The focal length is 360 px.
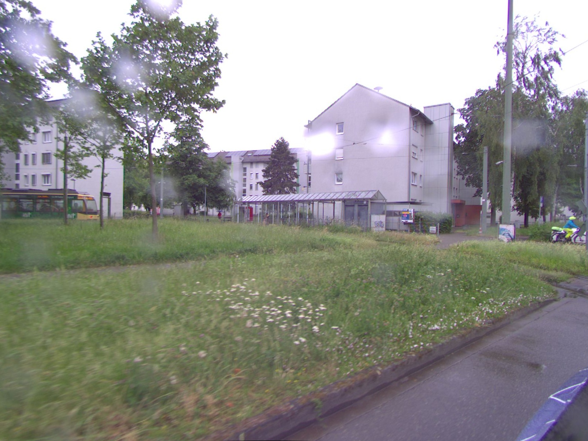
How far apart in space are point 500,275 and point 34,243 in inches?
513

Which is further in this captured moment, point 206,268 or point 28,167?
point 28,167

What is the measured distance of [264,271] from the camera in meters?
6.65

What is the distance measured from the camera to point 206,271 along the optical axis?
20.8ft

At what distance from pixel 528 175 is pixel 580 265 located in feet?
103

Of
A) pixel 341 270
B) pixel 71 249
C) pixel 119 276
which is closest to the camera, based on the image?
pixel 119 276

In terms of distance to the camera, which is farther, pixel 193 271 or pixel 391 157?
pixel 391 157

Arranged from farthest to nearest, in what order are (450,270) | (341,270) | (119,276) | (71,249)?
(71,249)
(341,270)
(450,270)
(119,276)

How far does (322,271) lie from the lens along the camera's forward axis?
7106mm

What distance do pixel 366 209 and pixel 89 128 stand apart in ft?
65.3

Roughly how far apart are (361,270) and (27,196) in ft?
129

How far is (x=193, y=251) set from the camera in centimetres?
1118

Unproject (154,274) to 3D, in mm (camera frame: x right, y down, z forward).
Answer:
(-2373, 885, 6052)

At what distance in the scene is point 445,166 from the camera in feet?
131

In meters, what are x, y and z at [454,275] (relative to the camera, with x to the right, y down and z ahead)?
(2.74, 0.90, 6.47)

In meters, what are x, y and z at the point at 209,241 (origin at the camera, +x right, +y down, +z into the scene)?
(-3.09, 0.75, 13.10)

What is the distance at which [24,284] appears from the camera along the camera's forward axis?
4.86 meters

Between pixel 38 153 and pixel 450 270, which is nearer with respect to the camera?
pixel 450 270

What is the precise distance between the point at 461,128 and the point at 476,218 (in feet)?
61.3

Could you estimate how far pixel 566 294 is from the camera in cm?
760

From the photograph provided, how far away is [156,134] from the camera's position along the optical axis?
47.2 ft

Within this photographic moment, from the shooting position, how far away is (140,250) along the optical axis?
10.6 metres

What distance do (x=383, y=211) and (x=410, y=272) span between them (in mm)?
24096
